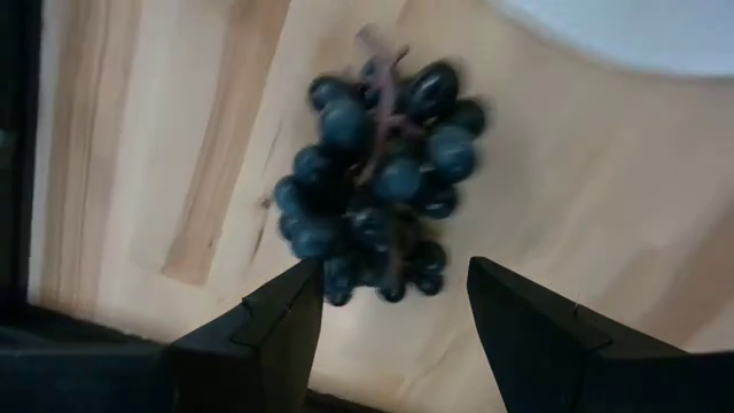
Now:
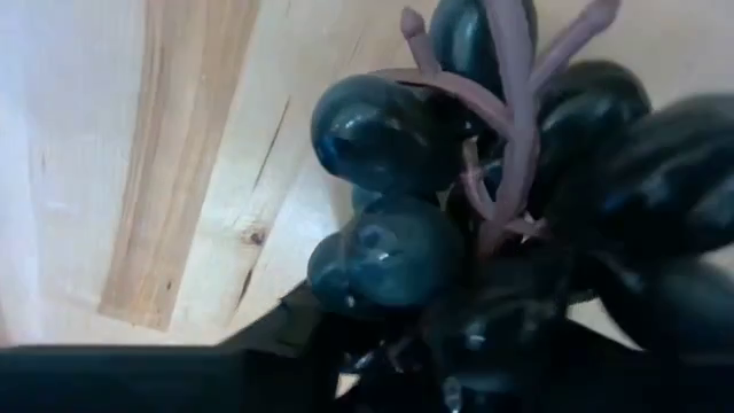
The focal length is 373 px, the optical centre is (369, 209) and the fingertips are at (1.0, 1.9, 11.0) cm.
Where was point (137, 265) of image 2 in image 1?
[192, 230]
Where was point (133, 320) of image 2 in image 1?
[182, 277]
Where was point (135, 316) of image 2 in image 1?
[185, 273]
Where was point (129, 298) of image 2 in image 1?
[184, 257]
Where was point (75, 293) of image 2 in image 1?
[150, 256]
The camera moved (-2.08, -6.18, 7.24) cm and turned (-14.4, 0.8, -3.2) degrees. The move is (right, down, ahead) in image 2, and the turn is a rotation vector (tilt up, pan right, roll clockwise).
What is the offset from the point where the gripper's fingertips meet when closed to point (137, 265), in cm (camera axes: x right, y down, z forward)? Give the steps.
Match in image 1: (192, 230)
Lens distortion: small
Corrected for the turn = (192, 230) rotated by (14.4, -0.8, 3.2) degrees = (183, 125)
Shift in y = 125 - 265 = -140 px
Pixels from centre = 125 - 209 = -84 px
Depth = (focal length * move down - pixels from centre * move ahead) / shift = (373 * (-6.18) - (-84) * 7.24) / (-140) = (-2305.14 - (-608.16)) / (-140) = -1696.98 / (-140) = 12.1 cm
Right of the camera = (x - centre x) * depth / focal length = (137 - 369) * 12.1 / 373 = -7.5 cm
Down from the camera = (y - centre y) * depth / focal length = (265 - 209) * 12.1 / 373 = 1.8 cm
Offset = (right, down, depth) - fingertips = (-7.5, 1.8, 12.1) - (1.0, 1.9, 11.0) = (-8.5, -0.1, 1.1) cm
Would closing now pinch that exact spot? no
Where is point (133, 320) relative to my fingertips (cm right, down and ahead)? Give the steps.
Match in image 1: (182, 277)
Lens distortion: small
Corrected for the turn = (182, 277) rotated by (14.4, -0.8, 3.2) degrees = (177, 172)
Shift in y = 172 - 320 = -148 px
Pixels from centre = 172 - 209 = -37 px
Depth = (focal length * move down - pixels from centre * move ahead) / shift = (373 * (-6.18) - (-37) * 7.24) / (-148) = (-2305.14 - (-267.88)) / (-148) = -2037.26 / (-148) = 13.8 cm
Right of the camera ≈ -8.9 cm
Down from the camera ≈ 4.2 cm
Offset = (right, down, depth) - fingertips = (-8.9, 4.2, 13.8) - (1.0, 1.9, 11.0) = (-9.9, 2.3, 2.8) cm
Would closing now pinch that exact spot? no
